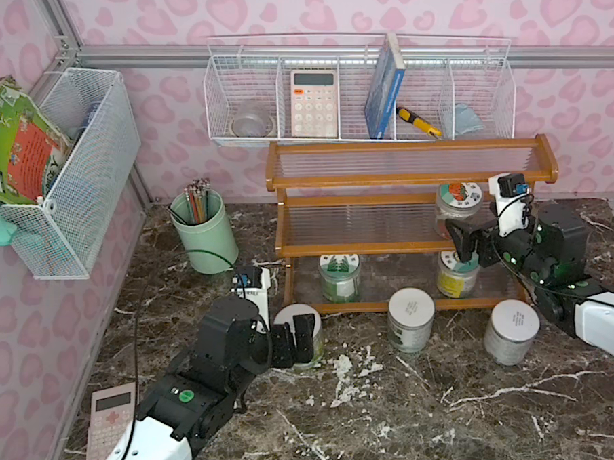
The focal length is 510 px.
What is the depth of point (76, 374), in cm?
99.3
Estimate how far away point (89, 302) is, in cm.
104.7
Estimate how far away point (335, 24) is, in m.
0.95
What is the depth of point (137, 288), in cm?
107.9
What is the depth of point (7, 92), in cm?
71.3
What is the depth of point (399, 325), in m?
0.91
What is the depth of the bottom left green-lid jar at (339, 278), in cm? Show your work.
True size ≈ 10.6 cm
Endpoints: (339, 253), (339, 304)
Size in pixels = 304 - 253 = 51 px
Depth = focal length · true size / size in pixels = 510 · 10.6 / 51 = 106.0 cm
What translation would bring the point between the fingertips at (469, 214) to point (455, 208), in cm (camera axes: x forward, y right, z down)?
1.5, -2.1, -1.0
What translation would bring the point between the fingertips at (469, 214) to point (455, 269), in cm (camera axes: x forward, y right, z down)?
9.6, -0.6, 10.2
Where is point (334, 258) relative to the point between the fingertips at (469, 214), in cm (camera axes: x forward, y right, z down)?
11.3, -23.9, 8.0
